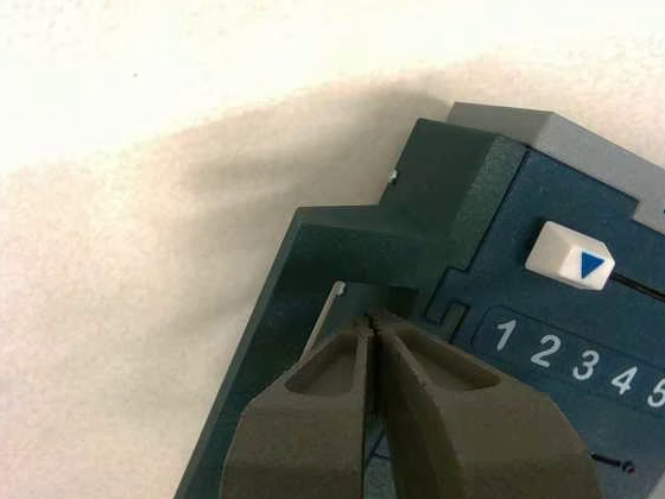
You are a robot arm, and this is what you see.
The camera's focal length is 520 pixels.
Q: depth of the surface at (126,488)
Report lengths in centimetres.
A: Approx. 22.8 centimetres
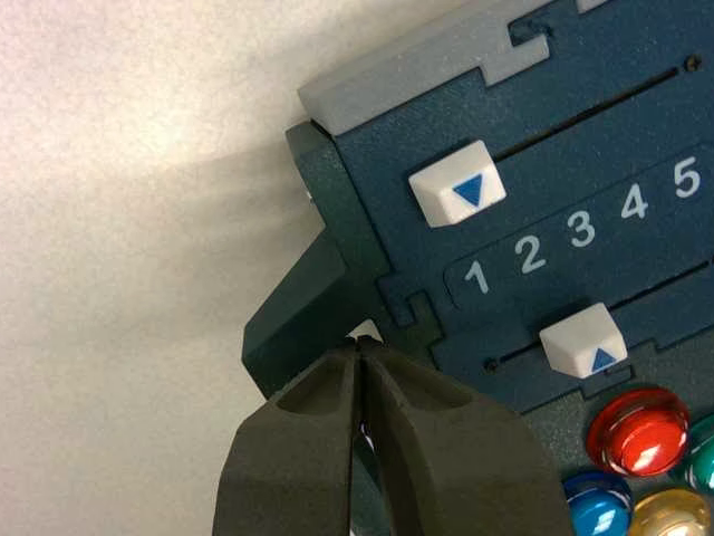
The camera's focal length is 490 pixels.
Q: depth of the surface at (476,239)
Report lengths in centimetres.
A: Approx. 12.7 centimetres
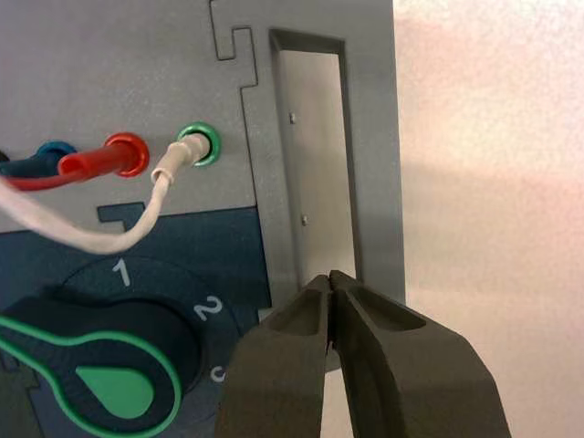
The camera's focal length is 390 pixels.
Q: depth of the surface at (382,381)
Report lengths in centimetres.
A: Approx. 7.8 centimetres
